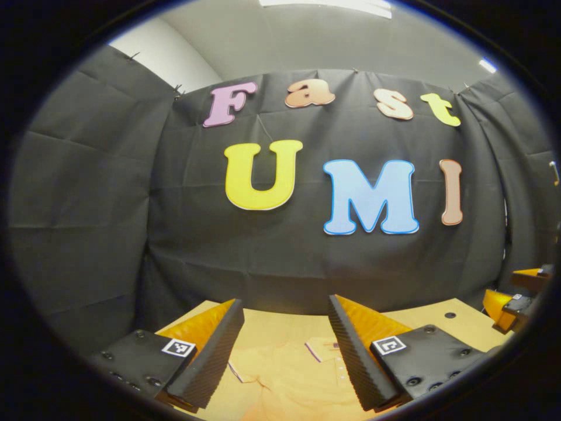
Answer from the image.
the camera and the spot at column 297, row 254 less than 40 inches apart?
Yes

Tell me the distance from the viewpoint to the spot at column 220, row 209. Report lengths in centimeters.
75.9 centimeters

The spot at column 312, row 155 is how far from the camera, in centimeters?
70.7 centimeters

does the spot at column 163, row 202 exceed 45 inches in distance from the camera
No

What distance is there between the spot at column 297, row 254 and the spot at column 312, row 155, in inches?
17.2 inches

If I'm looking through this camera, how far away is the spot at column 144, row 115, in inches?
28.6 inches

